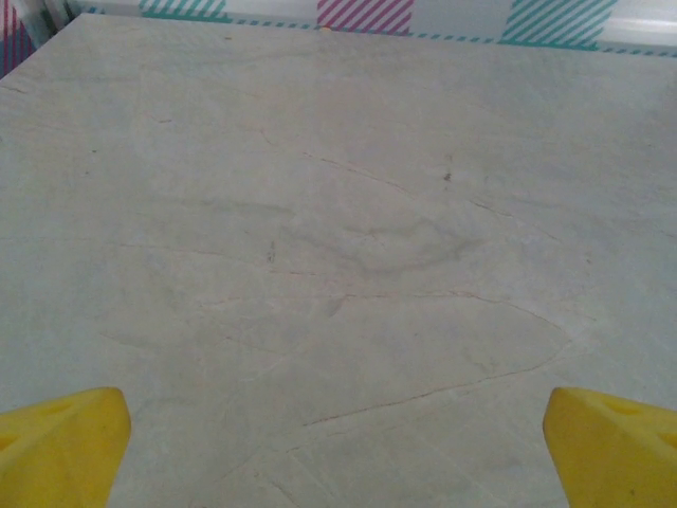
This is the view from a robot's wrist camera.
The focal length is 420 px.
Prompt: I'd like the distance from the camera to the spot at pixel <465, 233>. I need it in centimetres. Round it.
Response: Estimated at 21 centimetres.

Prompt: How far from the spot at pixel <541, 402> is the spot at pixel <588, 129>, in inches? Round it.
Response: About 8 inches.

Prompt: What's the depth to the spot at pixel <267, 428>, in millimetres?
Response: Around 149 millimetres.

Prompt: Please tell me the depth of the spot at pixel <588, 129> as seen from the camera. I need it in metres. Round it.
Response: 0.28 metres or so.

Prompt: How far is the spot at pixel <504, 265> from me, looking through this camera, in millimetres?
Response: About 202 millimetres.

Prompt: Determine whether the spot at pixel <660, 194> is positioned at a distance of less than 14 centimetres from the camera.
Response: No.

